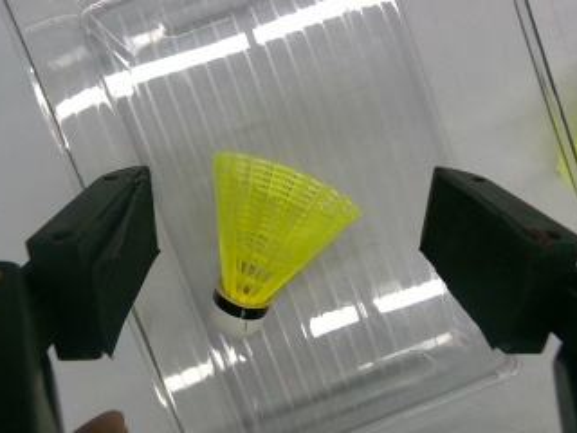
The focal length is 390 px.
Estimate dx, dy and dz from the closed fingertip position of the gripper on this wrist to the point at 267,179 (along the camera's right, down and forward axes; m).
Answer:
(-0.009, -0.011, 0.055)

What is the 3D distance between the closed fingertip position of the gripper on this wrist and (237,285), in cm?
7.7

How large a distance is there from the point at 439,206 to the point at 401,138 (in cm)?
10.6

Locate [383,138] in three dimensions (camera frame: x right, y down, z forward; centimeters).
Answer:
(4.8, -4.0, 20.3)

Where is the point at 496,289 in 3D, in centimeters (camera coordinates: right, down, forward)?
(4.4, 1.5, 8.4)

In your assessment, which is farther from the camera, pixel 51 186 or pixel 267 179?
pixel 51 186

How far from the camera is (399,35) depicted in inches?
7.90

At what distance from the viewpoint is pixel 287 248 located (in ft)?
0.55

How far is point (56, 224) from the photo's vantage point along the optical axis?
0.07m

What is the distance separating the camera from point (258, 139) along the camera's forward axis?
197mm

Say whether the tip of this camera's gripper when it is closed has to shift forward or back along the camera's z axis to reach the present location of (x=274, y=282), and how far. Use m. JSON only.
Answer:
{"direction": "forward", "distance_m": 0.065}

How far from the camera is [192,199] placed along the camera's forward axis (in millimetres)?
196

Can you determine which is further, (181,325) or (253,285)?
(181,325)

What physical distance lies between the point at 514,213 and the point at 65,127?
195 mm

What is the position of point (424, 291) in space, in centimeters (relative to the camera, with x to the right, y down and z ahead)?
(7.2, 4.0, 20.9)

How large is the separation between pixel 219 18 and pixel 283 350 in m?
0.17

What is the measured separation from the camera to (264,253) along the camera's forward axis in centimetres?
16.9

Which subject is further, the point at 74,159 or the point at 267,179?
the point at 74,159

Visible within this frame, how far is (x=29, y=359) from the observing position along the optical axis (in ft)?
0.17

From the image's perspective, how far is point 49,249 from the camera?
6.8 cm

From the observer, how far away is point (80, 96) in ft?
0.62

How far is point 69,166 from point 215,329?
4.33 inches

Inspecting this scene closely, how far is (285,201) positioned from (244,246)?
0.03m

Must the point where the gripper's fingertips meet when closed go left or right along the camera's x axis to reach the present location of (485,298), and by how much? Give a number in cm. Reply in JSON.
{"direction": "right", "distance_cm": 4.3}

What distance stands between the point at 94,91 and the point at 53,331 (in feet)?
0.50
